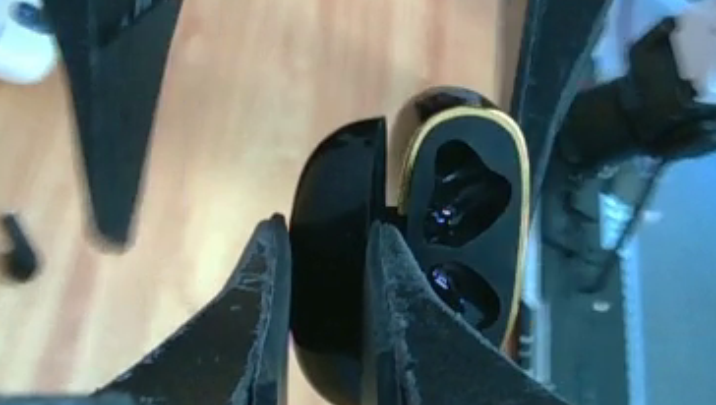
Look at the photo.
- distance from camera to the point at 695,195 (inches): 31.6
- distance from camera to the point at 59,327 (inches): 14.5
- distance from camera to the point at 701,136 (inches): 22.8
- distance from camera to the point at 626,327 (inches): 25.9
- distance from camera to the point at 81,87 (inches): 6.6
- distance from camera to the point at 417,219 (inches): 5.7
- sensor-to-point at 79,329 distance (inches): 14.7
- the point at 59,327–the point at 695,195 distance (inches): 24.6
